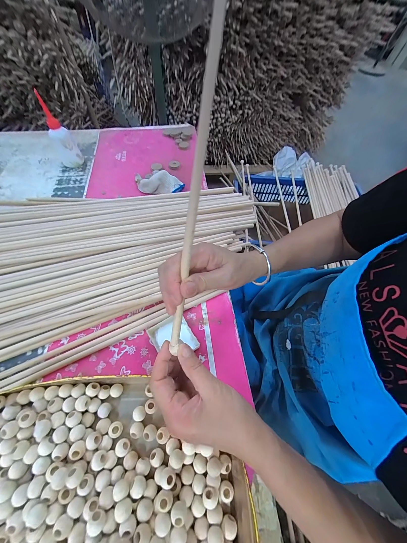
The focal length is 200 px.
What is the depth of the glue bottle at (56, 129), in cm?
56.6
